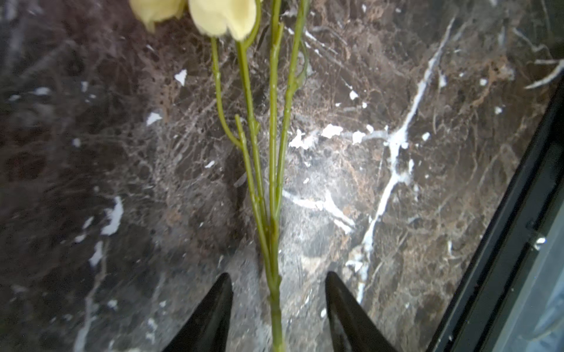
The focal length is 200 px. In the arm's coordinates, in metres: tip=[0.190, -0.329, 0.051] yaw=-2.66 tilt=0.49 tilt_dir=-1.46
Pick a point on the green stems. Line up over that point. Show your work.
Green stems: pixel (273, 183)
Going straight down, the gripper lands at: (267, 253)
Error right in the image ≈ 0.004 m
Error up in the image ≈ 0.042 m
Image right, in the arm's axes = (cos(yaw), sin(yaw)) = (cos(-2.66), sin(-2.66)) = (-0.886, -0.463)
Image up, in the arm's axes = (-sin(yaw), cos(yaw)) = (0.463, -0.886)
Move = error right × image right + error up × image up = 0.004 × (-0.886, -0.463) + 0.042 × (0.463, -0.886) = (0.016, -0.039) m
New position = tip + move = (0.190, -0.329) + (0.016, -0.039) = (0.206, -0.368) m
Distance to move = √(0.016² + (-0.039)²) = 0.042 m
Lined up already (within 0.02 m)? 0.042 ≥ 0.02, so no
